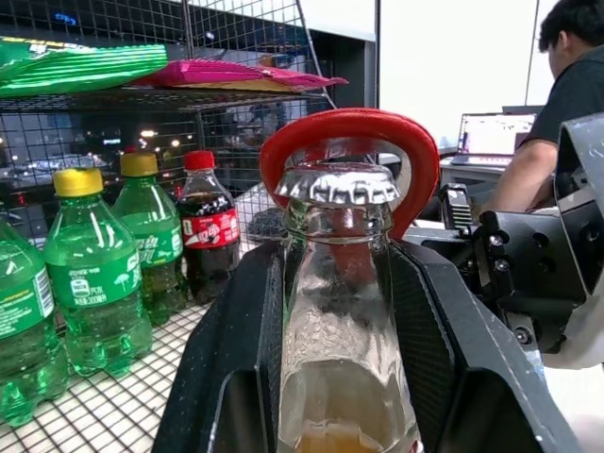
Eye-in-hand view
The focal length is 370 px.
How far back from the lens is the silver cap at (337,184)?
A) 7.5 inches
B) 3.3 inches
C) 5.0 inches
B

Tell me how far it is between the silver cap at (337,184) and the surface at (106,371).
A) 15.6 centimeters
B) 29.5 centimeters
B

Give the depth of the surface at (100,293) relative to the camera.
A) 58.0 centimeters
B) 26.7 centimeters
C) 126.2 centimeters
B

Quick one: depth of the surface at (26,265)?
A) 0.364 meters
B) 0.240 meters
B

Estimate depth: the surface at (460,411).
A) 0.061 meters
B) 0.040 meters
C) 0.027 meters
A

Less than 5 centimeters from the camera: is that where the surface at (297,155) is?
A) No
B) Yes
A

